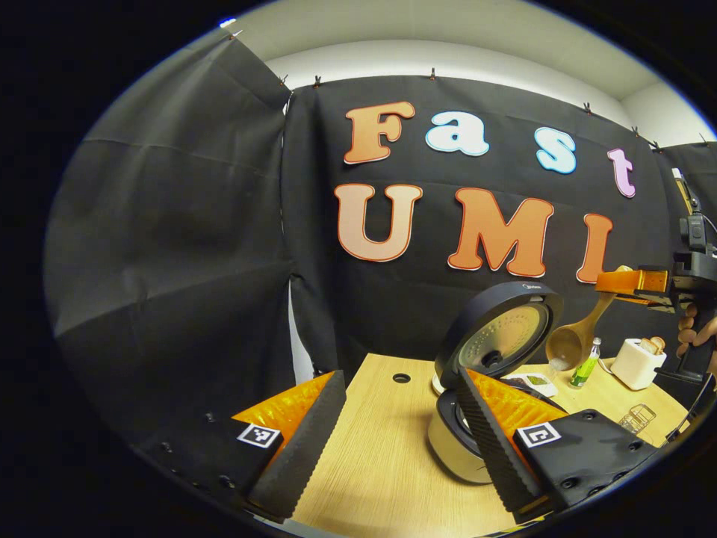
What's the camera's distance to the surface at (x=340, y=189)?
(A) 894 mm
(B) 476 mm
A
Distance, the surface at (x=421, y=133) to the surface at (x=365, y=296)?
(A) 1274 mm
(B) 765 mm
B
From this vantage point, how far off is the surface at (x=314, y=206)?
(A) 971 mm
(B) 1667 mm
A
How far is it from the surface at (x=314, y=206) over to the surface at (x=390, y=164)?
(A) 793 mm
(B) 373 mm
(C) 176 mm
B
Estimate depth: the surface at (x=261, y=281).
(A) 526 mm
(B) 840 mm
B
